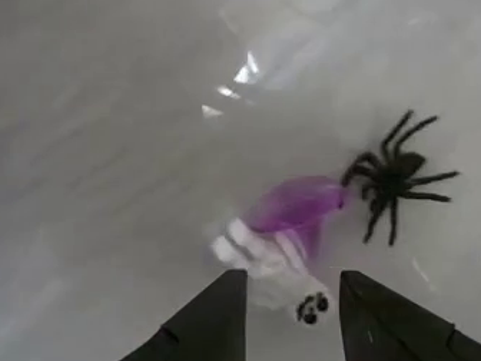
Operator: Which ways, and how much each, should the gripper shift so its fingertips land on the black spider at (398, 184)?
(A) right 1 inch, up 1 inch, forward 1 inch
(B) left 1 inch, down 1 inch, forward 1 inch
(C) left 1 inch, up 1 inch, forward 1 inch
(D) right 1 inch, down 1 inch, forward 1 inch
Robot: (A)
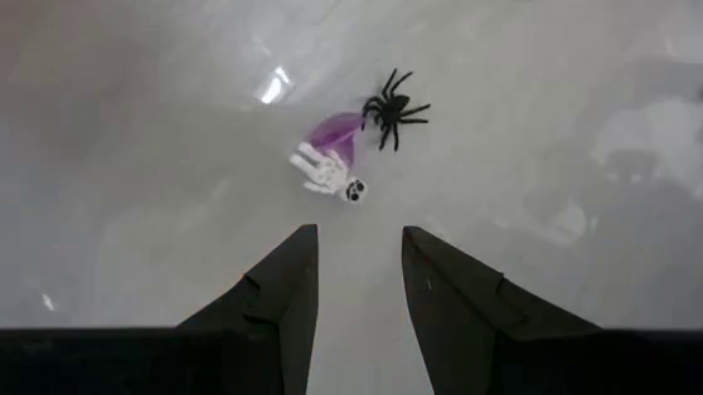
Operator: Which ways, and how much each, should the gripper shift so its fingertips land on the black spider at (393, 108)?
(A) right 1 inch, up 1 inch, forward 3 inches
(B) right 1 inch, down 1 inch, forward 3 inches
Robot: (A)
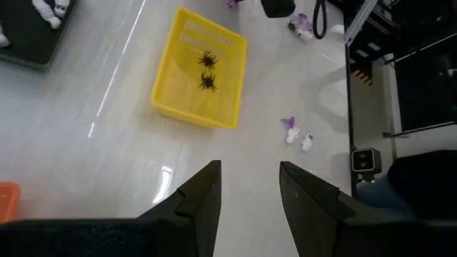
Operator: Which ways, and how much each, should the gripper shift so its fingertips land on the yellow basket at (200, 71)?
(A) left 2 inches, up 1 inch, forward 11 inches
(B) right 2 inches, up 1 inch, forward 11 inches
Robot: (A)
